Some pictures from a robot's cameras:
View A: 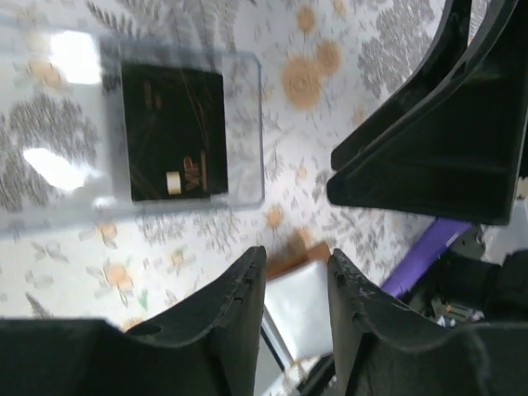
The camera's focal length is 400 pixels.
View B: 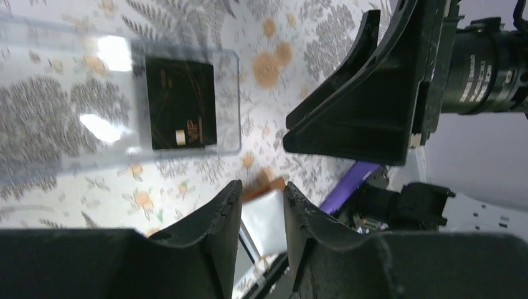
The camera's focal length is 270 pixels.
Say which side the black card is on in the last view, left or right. left
